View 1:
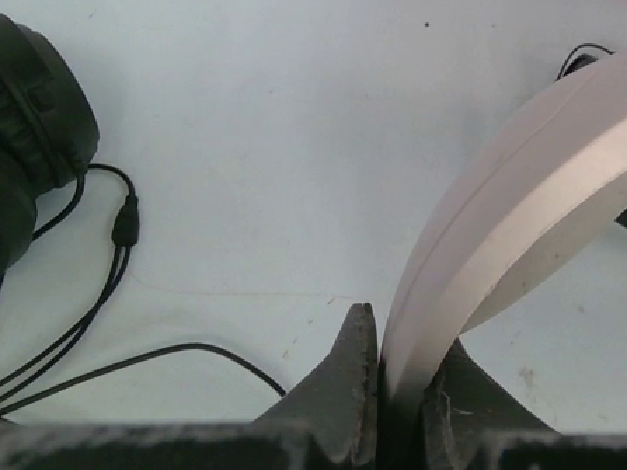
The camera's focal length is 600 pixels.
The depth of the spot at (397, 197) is 44.3 cm.
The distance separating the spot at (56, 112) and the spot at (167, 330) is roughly 13.5 cm.
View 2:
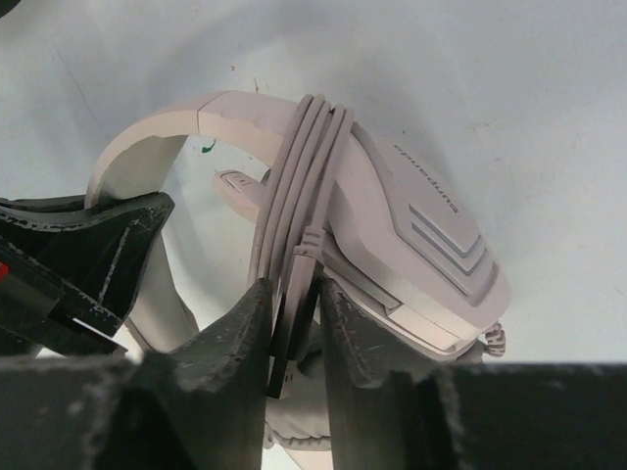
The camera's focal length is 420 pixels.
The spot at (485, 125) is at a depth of 22.7 cm.
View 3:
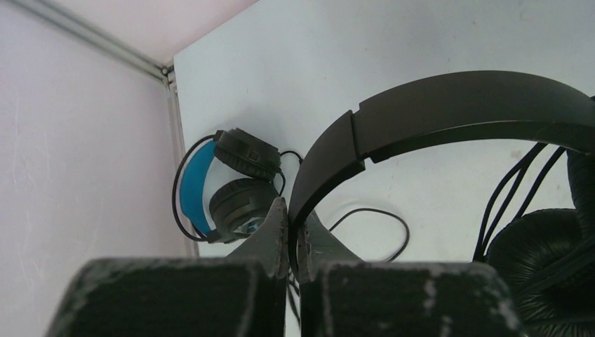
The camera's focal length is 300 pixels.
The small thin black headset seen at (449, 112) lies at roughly 7.8 cm from the camera.
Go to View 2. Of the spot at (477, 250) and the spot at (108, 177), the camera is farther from the spot at (108, 177).
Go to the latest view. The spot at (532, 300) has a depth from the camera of 14.6 cm.
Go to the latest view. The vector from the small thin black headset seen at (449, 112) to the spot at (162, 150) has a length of 65.2 cm.
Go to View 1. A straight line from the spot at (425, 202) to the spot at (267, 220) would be 11.6 cm long.
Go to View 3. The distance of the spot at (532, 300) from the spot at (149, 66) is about 74.6 cm.
